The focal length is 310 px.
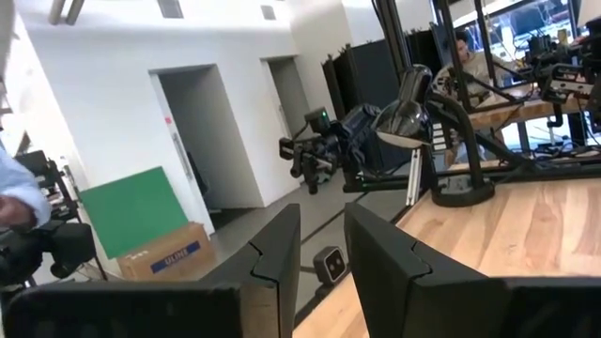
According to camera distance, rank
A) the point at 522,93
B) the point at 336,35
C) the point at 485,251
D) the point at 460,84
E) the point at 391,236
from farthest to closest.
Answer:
1. the point at 336,35
2. the point at 460,84
3. the point at 522,93
4. the point at 485,251
5. the point at 391,236

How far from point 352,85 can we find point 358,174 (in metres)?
2.96

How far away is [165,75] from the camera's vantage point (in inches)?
167.01

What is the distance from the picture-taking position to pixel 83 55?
10.230ft

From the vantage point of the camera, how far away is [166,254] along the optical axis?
2869 millimetres

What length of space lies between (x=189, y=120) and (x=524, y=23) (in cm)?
456.8

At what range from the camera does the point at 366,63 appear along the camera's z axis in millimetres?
3645

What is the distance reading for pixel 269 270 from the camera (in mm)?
60

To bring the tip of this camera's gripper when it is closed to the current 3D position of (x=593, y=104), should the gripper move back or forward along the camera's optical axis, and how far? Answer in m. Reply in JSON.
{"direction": "forward", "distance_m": 0.310}

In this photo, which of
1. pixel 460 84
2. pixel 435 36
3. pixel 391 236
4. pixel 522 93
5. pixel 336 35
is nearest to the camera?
pixel 391 236

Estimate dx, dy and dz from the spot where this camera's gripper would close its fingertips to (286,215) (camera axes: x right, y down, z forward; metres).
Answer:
(-0.014, -0.004, -0.016)

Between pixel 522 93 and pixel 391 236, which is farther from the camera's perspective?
pixel 522 93

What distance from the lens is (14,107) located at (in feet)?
11.43

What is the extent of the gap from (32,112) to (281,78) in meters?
3.11

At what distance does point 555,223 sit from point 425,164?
0.31m

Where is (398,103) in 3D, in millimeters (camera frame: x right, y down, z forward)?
(203, -131, 619)

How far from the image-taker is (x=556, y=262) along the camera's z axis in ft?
1.26

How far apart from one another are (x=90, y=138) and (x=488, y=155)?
3530 millimetres

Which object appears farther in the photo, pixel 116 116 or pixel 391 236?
pixel 116 116

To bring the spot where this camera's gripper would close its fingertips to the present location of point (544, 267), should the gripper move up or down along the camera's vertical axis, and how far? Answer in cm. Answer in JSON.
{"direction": "down", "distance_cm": 10.8}

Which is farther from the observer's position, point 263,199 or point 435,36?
point 263,199

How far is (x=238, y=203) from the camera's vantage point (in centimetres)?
452.1

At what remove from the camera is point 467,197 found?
62.5 centimetres

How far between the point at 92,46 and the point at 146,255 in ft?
7.44

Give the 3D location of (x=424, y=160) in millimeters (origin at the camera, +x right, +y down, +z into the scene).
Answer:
(310, -19, 745)

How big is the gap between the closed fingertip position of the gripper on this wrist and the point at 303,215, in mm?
3614

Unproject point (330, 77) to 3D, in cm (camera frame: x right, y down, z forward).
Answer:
(41.4, -119.2, 401.3)
